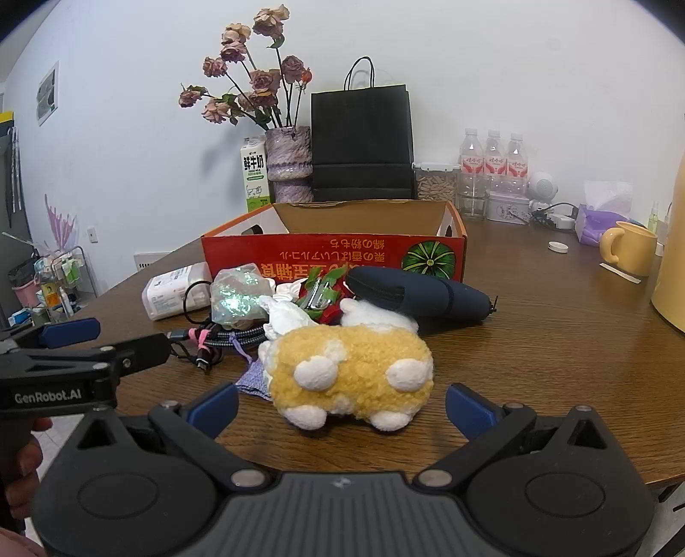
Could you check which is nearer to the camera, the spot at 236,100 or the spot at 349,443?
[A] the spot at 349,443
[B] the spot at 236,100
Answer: [A] the spot at 349,443
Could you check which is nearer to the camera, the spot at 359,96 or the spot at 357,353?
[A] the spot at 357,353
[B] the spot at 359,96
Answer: [A] the spot at 357,353
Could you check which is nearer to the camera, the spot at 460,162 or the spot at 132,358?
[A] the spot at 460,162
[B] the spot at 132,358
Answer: [B] the spot at 132,358
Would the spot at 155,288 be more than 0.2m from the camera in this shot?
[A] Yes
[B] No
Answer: [A] Yes
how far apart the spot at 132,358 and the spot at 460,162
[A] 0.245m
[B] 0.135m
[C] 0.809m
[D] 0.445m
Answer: [C] 0.809m
